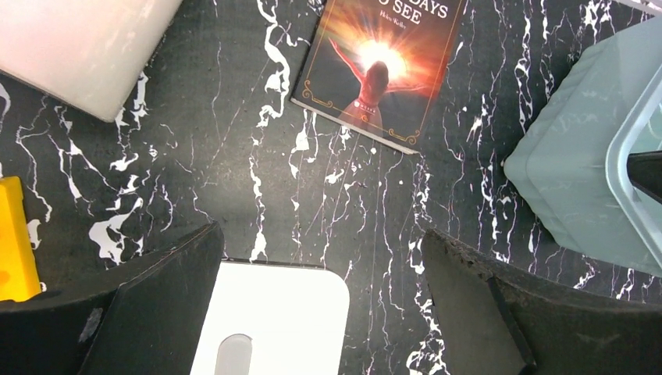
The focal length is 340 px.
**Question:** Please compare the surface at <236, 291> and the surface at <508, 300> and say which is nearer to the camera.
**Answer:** The surface at <508, 300>

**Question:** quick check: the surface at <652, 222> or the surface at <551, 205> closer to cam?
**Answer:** The surface at <652, 222>

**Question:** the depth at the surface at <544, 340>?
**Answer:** About 0.065 m

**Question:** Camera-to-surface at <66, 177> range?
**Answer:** About 0.265 m

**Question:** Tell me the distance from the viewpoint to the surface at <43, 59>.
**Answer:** About 0.109 m

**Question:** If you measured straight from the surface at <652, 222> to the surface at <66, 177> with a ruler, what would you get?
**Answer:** About 0.511 m

